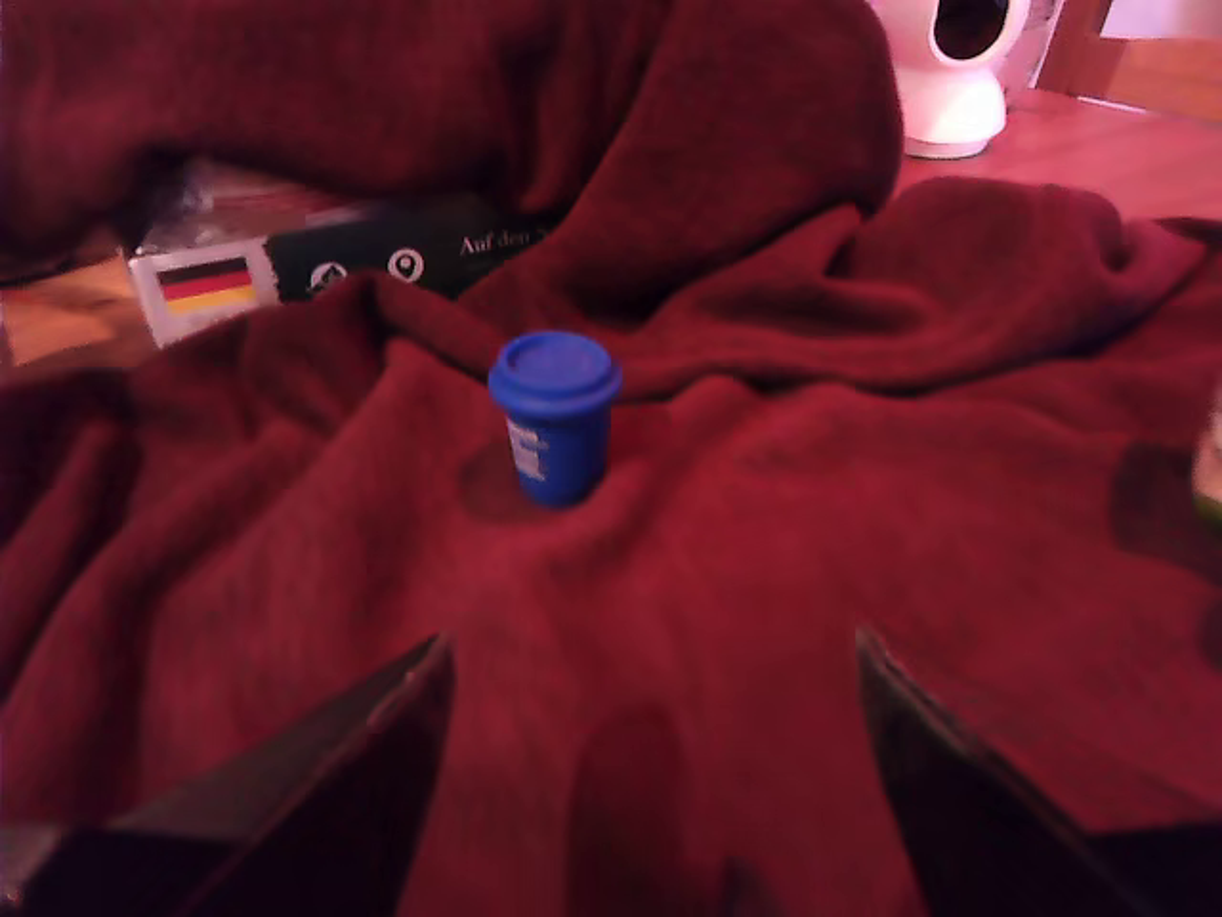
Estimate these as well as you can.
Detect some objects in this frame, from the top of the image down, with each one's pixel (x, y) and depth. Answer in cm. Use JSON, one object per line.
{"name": "white plastic device", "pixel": [951, 107], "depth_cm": 50.6}
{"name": "box with German flag", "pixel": [189, 276], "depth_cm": 27.5}
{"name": "blue cup with lid", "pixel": [556, 390], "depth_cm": 22.2}
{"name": "dark red blanket", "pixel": [955, 421], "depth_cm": 26.5}

